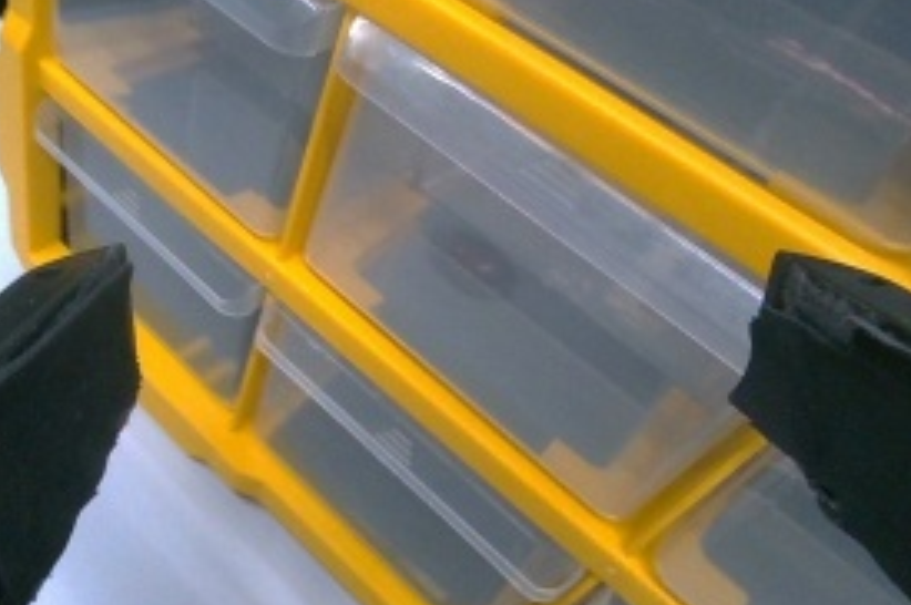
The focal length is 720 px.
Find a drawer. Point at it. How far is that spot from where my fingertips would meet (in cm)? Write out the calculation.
Where the fingertips would meet: at (424, 300), depth ~ 11.2 cm
Drawer: at (573, 314), depth ~ 16.3 cm
Ahead = object depth - fingertip depth = 16.3 - 11.2 = 5.1 cm
Right of the fingertips ~ 3.8 cm
Down from the fingertips ~ 0.7 cm
Distance = sqrt(ahead**2 + right**2 + down**2) = sqrt(5.1**2 + 3.8**2 + 0.7**2) = 6.4 cm
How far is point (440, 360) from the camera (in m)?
0.20
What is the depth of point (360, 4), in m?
0.16
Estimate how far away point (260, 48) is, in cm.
18.8
